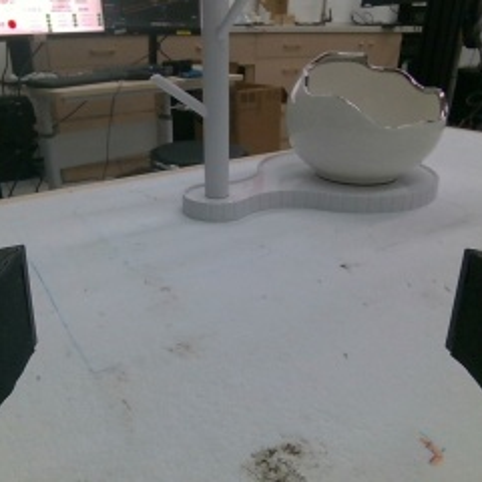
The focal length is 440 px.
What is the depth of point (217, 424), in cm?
16.5
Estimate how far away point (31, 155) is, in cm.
229.9
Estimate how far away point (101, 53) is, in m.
2.256
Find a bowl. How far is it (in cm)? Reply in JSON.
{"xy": [366, 119], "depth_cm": 33.6}
